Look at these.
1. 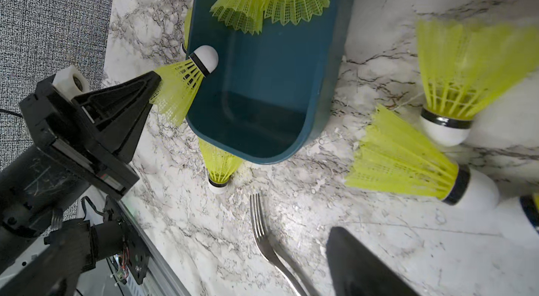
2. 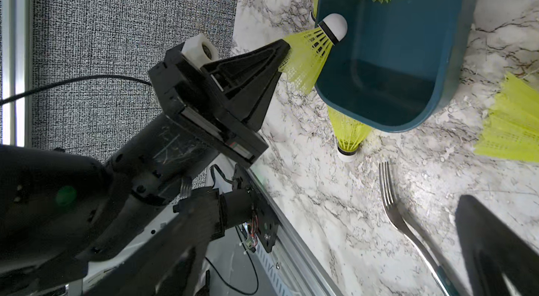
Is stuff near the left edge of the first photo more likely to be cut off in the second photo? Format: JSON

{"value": "no"}

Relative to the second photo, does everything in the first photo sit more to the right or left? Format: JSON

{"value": "left"}

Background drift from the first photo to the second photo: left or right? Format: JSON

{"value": "right"}

